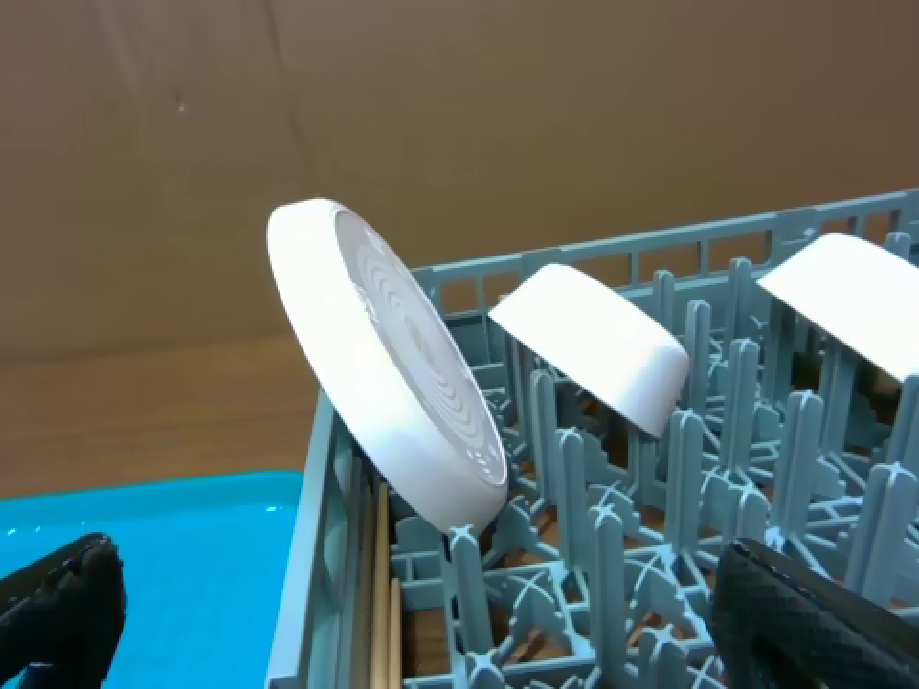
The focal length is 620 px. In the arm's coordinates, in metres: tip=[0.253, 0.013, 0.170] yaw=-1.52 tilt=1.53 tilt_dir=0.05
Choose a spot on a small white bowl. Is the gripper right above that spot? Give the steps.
Small white bowl: at (563, 314)
Where the gripper would land: below the image
Error right in the image ≈ 0.065 m
Error up in the image ≈ 0.219 m
Image right, in the arm's axes = (cos(yaw), sin(yaw)) = (cos(-1.52), sin(-1.52)) = (0.051, -0.999)
Image up, in the arm's axes = (-sin(yaw), cos(yaw)) = (0.999, 0.051)
Move = error right · image right + error up · image up = 0.065 · (0.051, -0.999) + 0.219 · (0.999, 0.051) = (0.222, -0.054) m
Goal = tip + move = (0.253, 0.013) + (0.222, -0.054) = (0.475, -0.041) m
Distance to move = √(0.222² + (-0.054)²) = 0.228 m
Lined up (within 0.02 m)? 0.228 ≥ 0.02, so no
